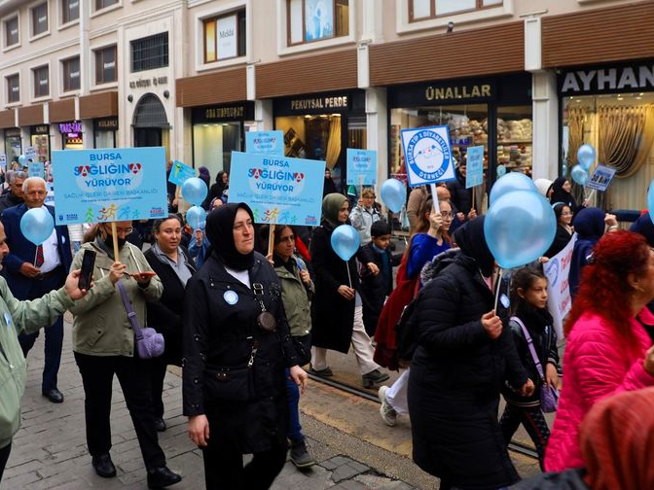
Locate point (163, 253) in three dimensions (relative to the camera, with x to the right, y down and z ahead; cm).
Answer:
(-116, 6, 526)

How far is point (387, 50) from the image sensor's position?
1733 centimetres

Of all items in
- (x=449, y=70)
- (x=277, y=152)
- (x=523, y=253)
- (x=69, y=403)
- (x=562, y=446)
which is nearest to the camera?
(x=562, y=446)

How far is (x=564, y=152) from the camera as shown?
1497 cm

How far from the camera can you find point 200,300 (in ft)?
12.1

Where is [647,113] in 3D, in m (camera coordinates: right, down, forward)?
(6.08, -2.50, 13.84)

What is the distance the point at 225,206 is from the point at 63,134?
104 feet

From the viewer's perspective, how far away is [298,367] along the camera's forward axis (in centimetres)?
396

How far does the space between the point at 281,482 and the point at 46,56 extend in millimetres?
33270

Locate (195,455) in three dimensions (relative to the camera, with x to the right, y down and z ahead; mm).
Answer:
(-932, 1491, 5248)

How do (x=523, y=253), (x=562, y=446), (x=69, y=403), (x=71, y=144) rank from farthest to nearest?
(x=71, y=144)
(x=69, y=403)
(x=523, y=253)
(x=562, y=446)

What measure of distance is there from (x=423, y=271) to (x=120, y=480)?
244 centimetres

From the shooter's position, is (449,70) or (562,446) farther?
(449,70)

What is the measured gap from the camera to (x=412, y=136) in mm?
7173

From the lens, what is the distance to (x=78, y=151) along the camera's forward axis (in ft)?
16.1

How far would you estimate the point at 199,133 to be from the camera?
83.1ft

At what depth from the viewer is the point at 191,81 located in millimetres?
24213

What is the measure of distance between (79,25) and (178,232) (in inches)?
1127

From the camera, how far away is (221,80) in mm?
22808

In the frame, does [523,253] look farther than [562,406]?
Yes

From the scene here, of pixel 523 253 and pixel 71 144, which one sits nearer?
pixel 523 253

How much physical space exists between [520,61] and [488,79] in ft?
4.45

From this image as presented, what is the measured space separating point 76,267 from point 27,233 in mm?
1553
